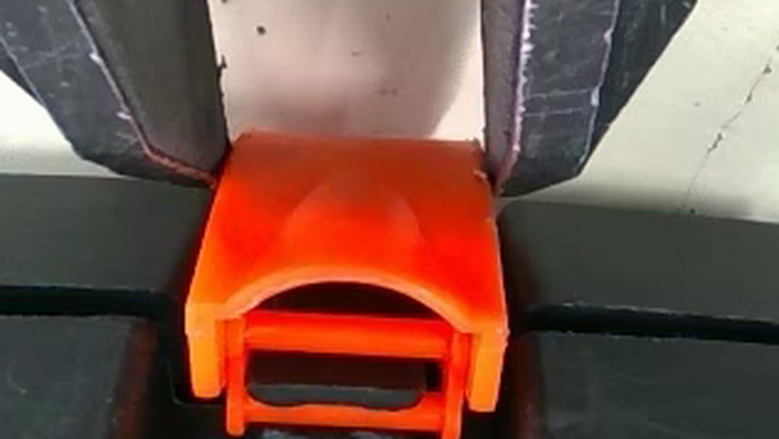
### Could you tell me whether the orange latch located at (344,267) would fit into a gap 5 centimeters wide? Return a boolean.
true

